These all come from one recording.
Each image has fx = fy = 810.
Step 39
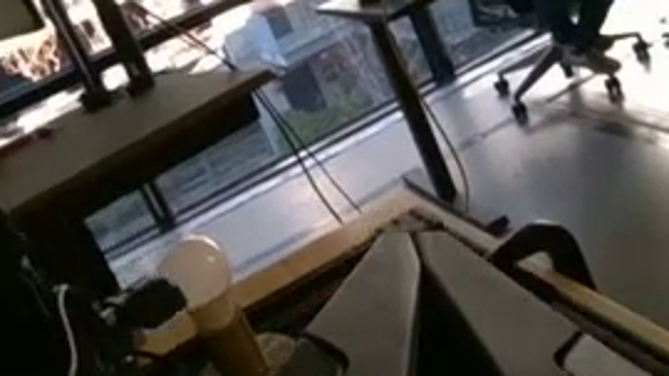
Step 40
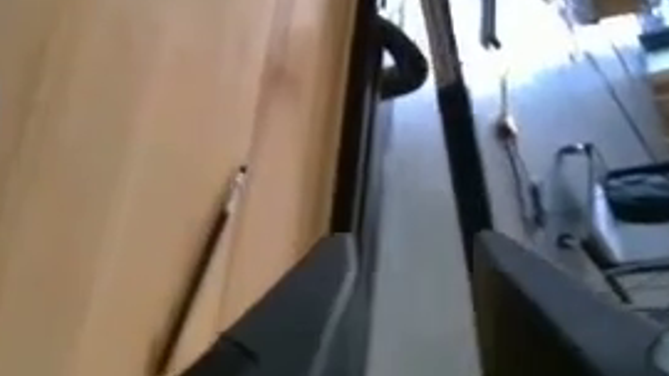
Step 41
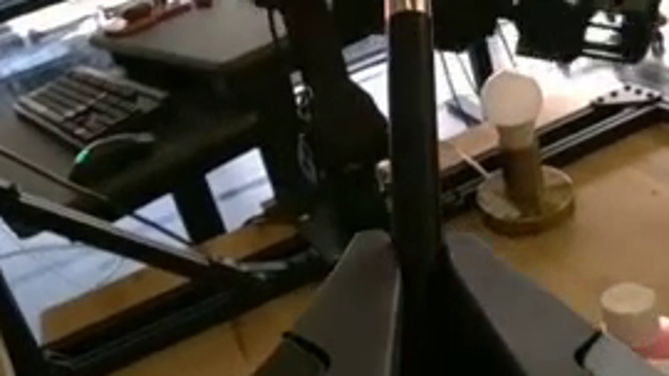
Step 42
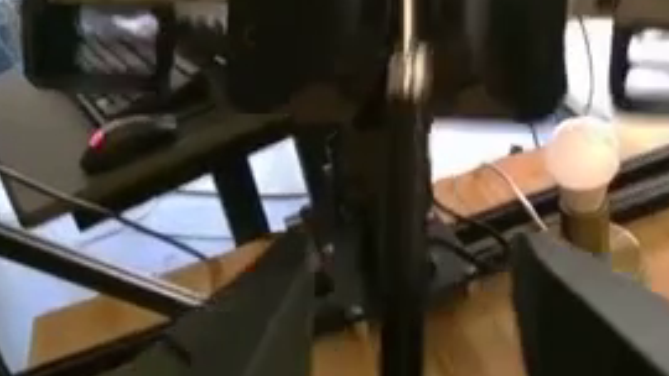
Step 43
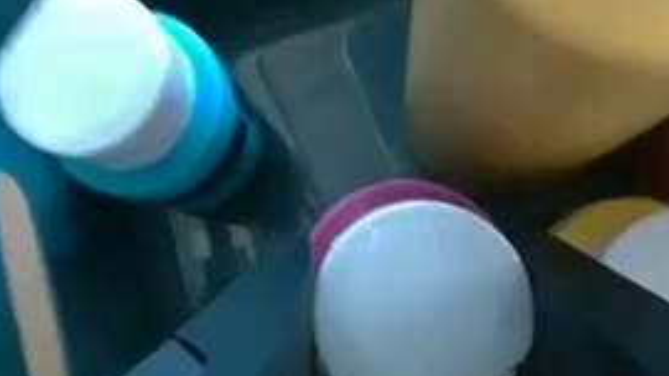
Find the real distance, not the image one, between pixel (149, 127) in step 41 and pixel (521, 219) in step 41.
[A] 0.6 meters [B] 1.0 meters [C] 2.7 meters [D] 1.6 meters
[A] 0.6 meters
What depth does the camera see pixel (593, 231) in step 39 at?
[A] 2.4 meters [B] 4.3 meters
[A] 2.4 meters
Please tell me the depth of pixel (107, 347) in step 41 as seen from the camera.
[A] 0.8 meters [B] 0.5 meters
[A] 0.8 meters
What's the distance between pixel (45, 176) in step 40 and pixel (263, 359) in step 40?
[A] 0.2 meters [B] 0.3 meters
[B] 0.3 meters
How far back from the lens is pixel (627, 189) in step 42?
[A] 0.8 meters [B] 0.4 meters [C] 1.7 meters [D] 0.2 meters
[A] 0.8 meters
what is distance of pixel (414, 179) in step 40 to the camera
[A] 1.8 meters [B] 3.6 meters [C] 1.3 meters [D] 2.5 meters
[D] 2.5 meters
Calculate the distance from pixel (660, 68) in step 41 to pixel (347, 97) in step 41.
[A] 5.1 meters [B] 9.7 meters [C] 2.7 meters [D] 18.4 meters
[C] 2.7 meters
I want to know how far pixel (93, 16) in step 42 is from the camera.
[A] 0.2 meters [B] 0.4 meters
[A] 0.2 meters
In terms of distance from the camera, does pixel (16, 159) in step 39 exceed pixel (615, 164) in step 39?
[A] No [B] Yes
[A] No
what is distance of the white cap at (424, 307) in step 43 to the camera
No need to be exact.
0.1 meters
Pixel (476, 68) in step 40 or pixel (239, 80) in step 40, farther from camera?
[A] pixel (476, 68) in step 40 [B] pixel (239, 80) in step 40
[A] pixel (476, 68) in step 40
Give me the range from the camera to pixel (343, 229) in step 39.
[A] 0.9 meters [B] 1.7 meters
[A] 0.9 meters
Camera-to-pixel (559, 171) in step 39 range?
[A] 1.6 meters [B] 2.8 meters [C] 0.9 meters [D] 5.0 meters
[B] 2.8 meters
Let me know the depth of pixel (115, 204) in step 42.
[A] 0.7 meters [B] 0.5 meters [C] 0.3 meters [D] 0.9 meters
[D] 0.9 meters
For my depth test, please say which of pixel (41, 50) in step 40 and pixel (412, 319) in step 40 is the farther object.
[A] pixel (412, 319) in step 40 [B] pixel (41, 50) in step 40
[A] pixel (412, 319) in step 40
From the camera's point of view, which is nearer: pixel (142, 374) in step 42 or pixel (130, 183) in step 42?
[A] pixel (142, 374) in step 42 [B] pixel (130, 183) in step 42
[A] pixel (142, 374) in step 42
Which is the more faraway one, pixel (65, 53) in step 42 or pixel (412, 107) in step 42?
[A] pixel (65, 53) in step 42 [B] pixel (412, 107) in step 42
[A] pixel (65, 53) in step 42
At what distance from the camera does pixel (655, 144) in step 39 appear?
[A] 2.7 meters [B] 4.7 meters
[A] 2.7 meters
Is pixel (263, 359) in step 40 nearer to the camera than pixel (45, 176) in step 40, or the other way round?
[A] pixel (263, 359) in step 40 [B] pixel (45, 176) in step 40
[A] pixel (263, 359) in step 40
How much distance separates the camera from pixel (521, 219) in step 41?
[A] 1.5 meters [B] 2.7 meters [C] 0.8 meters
[C] 0.8 meters
